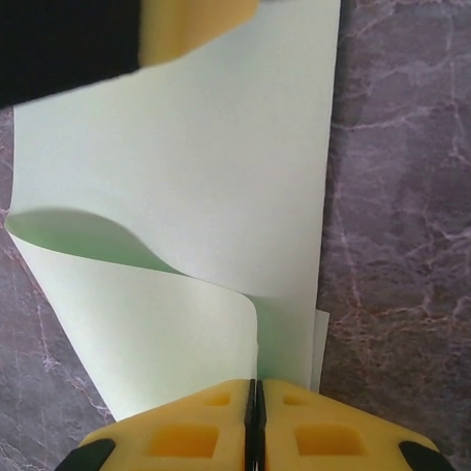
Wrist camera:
Prompt: Do you know how far the fingertips are from the sheet located at column 181, row 176?
Response: 5.4 cm.

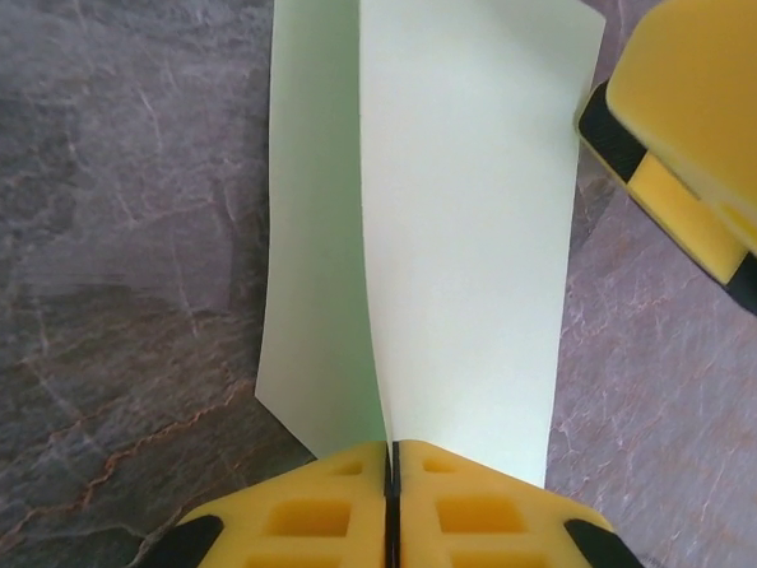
Prompt: Do you know how far the fingertips are from the paper located at column 455, row 227?
Response: 5.2 cm.

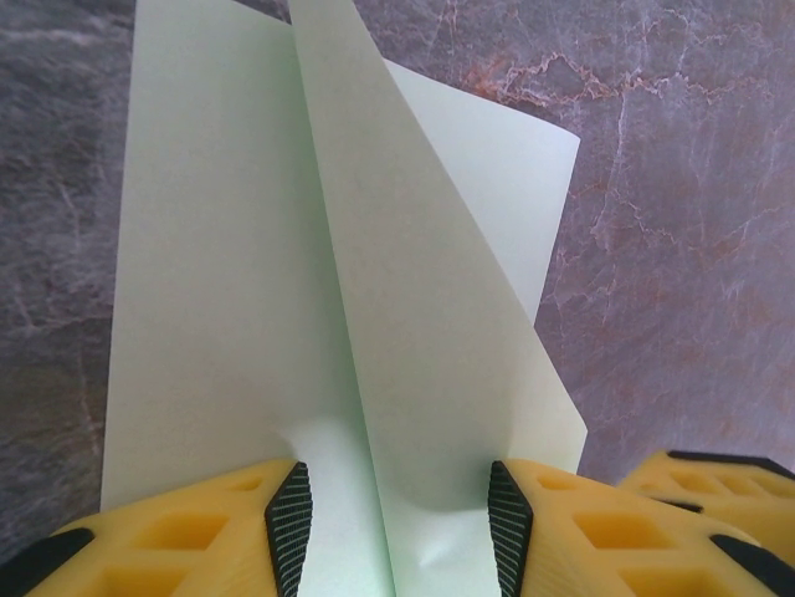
Prompt: Do you know how far the fingertips are from the paper located at column 237, row 249?
Response: 5.2 cm.

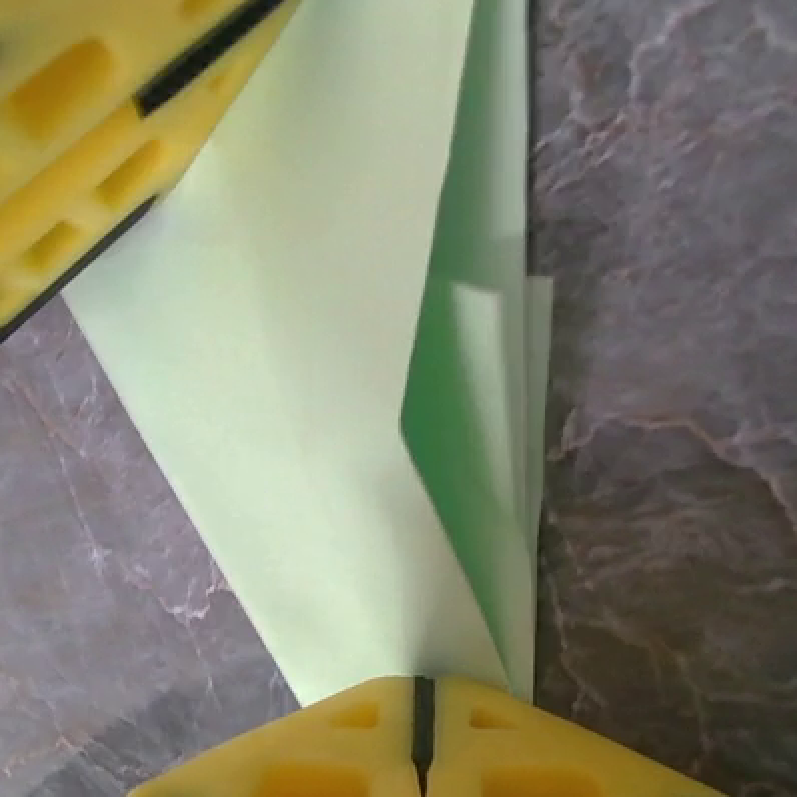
Prompt: Do you know how far the fingertips are from the sheet located at column 305, row 407?
Response: 4.0 cm.

